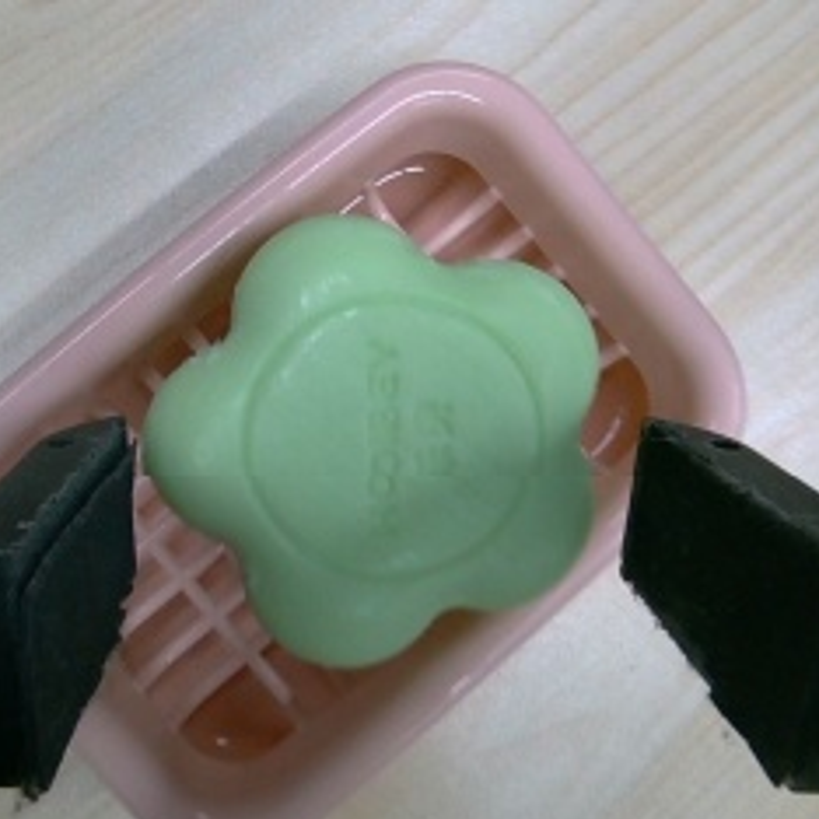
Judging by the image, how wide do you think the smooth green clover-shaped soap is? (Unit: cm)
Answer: 5.6
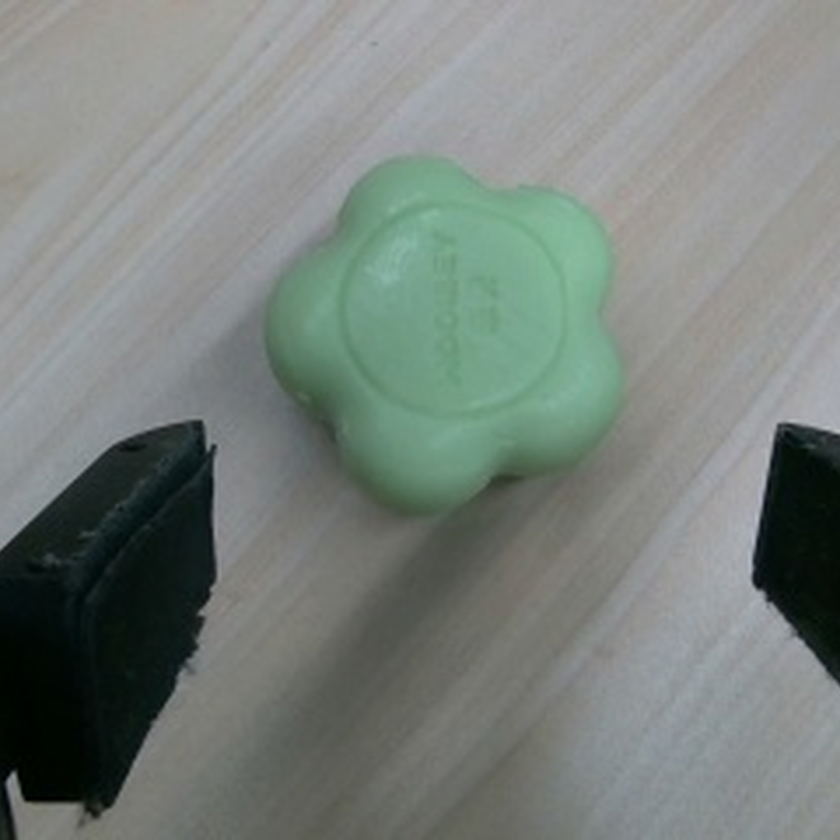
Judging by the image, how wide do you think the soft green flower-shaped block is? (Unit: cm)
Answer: 6.0
